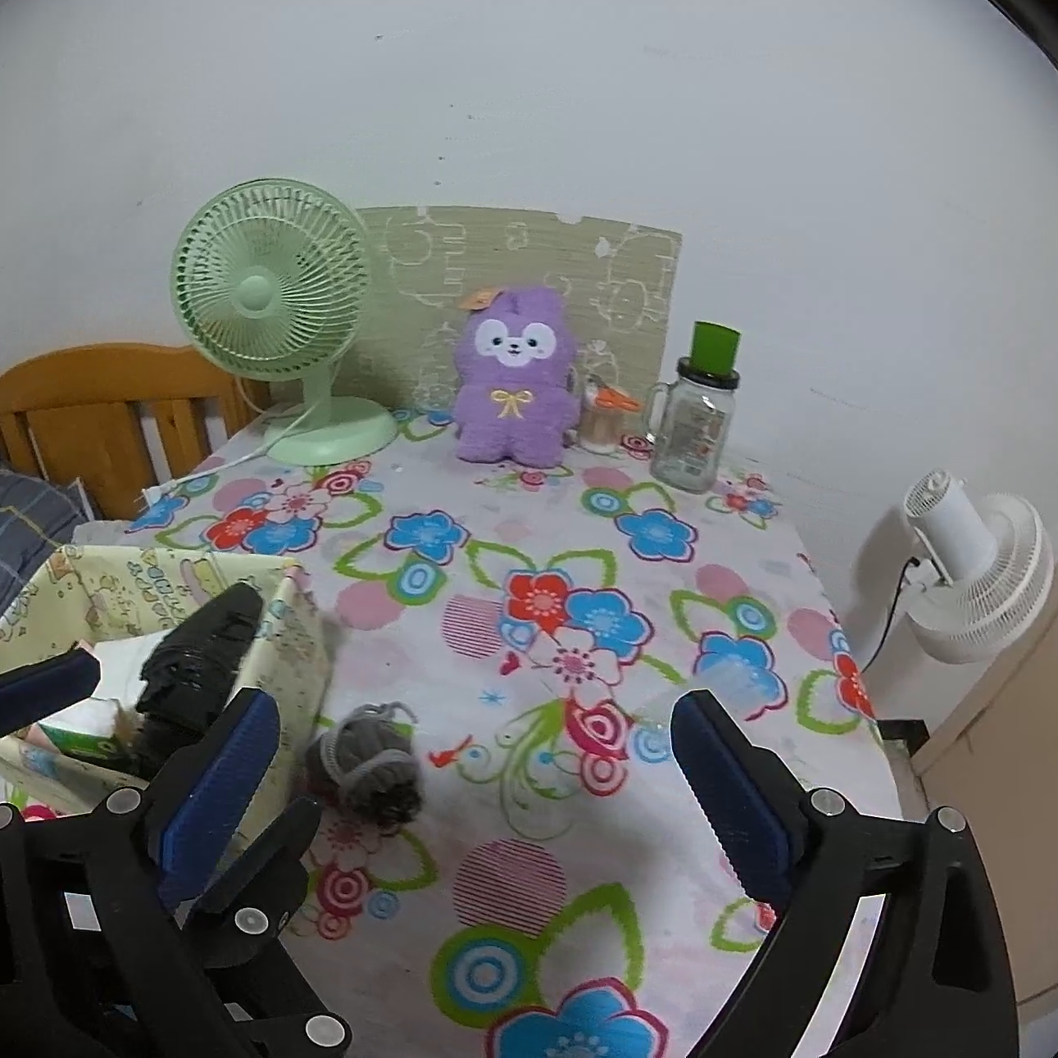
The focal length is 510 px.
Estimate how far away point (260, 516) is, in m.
0.47
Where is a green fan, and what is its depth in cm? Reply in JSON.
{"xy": [282, 305], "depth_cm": 40.3}
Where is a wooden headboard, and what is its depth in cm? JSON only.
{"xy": [93, 411], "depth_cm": 72.4}
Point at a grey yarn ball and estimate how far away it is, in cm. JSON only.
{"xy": [368, 764], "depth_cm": 23.6}
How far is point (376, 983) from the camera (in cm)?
17.1
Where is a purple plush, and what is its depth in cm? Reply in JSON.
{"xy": [515, 379], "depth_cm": 52.2}
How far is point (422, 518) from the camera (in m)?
0.47
